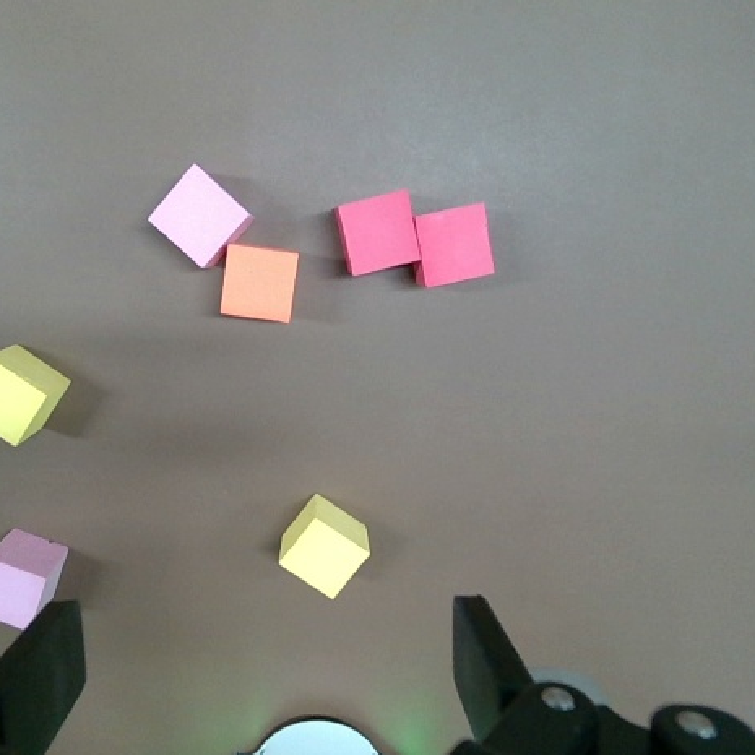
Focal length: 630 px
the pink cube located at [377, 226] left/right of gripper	Right
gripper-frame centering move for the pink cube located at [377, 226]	Right by 7 cm and up by 14 cm
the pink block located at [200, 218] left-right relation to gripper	Left
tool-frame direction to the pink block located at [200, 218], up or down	Up
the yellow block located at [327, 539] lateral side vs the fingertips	Right
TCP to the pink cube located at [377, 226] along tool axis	37 cm
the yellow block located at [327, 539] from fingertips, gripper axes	Right by 3 cm, down by 14 cm and forward by 40 cm
